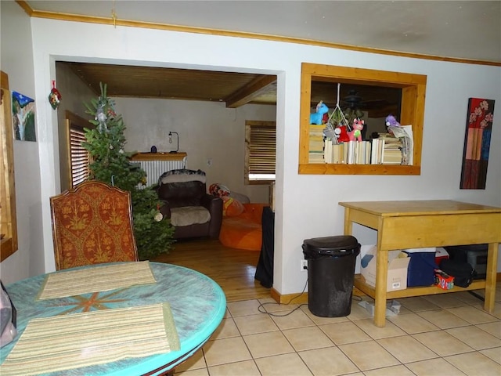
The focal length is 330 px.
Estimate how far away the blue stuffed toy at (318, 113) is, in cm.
313.5
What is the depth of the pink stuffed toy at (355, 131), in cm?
319.1
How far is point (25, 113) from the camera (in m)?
2.121
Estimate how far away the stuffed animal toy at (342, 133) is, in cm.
319.7
